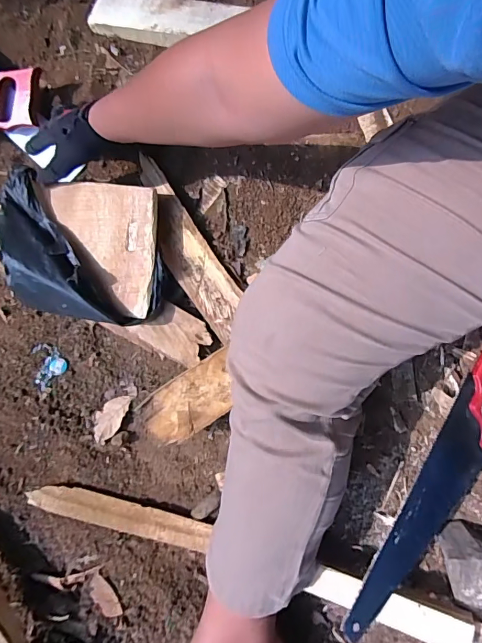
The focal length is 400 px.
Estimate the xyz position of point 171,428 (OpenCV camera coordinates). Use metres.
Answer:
(-0.084, 0.131, 0.591)

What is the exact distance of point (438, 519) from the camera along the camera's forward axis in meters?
0.559

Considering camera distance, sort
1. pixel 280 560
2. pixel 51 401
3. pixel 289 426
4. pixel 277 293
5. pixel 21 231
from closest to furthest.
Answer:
pixel 277 293, pixel 289 426, pixel 280 560, pixel 21 231, pixel 51 401

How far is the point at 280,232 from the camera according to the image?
0.601 m

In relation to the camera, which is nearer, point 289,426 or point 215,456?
point 289,426

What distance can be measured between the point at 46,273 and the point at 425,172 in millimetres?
496

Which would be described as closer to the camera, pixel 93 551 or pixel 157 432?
pixel 157 432

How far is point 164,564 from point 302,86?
2.180 ft

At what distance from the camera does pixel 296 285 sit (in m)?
0.371

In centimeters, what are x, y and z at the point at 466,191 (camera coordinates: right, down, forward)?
(19.6, -11.4, 30.7)

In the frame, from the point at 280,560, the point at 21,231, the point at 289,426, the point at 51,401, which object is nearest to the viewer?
the point at 289,426

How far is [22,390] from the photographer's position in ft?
2.240

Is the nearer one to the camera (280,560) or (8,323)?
(280,560)

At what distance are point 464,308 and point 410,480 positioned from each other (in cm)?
32.6

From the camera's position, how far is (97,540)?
66.6 centimetres

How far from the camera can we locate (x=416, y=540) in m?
0.553

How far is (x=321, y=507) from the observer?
47.7 centimetres

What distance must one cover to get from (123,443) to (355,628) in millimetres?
381

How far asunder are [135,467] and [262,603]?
24.7cm

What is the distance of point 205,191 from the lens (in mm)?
616

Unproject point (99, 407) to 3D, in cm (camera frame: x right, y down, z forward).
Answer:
(-19.6, 11.2, 65.7)

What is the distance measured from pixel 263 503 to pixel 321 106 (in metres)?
0.412

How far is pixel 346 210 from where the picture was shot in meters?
0.363
